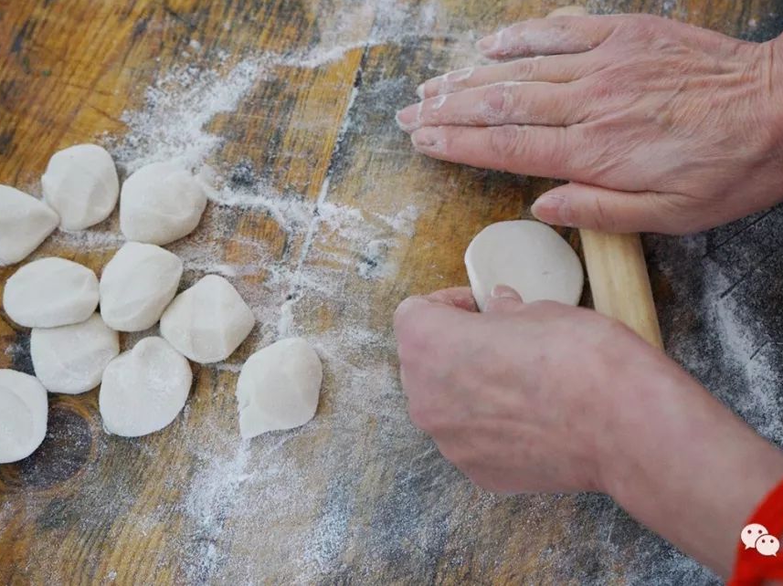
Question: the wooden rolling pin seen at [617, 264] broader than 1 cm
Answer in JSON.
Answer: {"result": true}

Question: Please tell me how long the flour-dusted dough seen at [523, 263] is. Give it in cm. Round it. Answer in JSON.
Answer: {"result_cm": 5}

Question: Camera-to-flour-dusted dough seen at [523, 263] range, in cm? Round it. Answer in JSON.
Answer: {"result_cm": 51}

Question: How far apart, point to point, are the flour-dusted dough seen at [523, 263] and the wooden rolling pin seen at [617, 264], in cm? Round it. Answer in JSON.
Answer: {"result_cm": 4}

